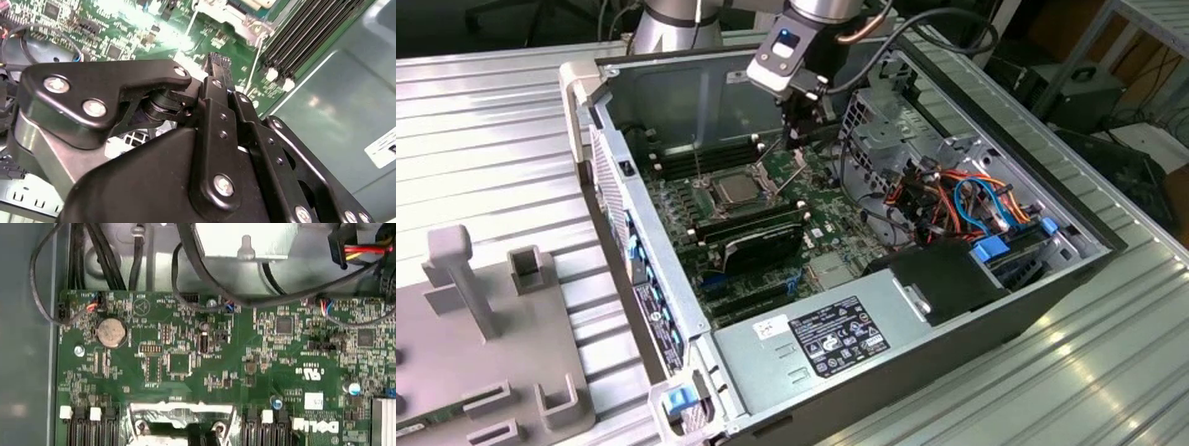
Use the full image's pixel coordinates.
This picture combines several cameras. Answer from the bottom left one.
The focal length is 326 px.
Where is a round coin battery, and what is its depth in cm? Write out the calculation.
Pixel: (111, 333)
Opposite edges: (101, 322), (122, 342)
Size in pixels = √((122 − 101)² + (342 − 322)²) = 29 px
Physical size ≈ 2.1 cm
Depth = focal length × physical size / size in pixels = 326 × 2.1 / 29 = 23.6 cm
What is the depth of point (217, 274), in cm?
25.0
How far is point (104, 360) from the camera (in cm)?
23.7
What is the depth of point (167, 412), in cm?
23.6
